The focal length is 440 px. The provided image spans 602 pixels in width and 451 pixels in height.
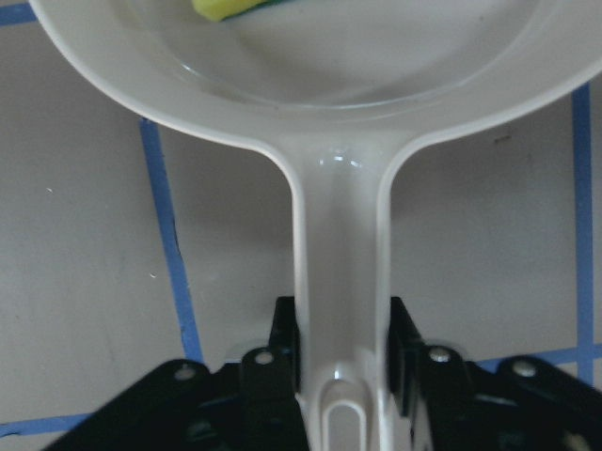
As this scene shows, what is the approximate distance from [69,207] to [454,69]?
217 mm

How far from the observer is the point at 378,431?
140mm

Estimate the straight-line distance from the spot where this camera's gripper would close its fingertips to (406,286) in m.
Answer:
0.117

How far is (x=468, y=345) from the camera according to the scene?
0.892 feet

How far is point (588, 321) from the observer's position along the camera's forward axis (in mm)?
270

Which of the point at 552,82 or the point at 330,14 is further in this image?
the point at 330,14

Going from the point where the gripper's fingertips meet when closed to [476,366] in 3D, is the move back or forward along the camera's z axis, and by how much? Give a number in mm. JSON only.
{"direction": "back", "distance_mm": 43}

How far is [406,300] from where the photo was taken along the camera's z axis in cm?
26.7

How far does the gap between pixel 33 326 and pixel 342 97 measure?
0.746 feet

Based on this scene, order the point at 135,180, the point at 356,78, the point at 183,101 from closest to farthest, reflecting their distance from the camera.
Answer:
the point at 183,101 → the point at 356,78 → the point at 135,180

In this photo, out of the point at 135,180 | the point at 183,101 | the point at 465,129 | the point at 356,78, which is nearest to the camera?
the point at 465,129

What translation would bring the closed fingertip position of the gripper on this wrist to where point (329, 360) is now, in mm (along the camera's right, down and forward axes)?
(-5, 6, -15)

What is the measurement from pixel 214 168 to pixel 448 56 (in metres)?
0.137

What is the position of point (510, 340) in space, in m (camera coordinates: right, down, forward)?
(0.125, 0.072, 0.272)

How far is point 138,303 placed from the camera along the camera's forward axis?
0.263 m

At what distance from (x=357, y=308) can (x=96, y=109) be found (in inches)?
7.53

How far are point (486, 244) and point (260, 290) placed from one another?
13.8cm

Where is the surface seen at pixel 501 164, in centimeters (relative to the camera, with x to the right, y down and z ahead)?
(11.2, -3.4, 25.5)

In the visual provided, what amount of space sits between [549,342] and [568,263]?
51 mm

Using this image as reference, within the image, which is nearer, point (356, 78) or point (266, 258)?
point (356, 78)

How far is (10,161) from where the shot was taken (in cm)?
24.8

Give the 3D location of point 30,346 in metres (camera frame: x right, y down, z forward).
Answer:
(-0.168, 0.074, 0.266)

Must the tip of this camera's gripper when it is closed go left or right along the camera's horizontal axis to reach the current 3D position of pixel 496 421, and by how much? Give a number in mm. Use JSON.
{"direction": "right", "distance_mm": 22}

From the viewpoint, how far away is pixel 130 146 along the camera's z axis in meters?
0.248

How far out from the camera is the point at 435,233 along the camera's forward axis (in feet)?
0.855

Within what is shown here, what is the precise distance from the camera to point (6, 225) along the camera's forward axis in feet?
0.832

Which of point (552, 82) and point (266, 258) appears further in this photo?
point (266, 258)
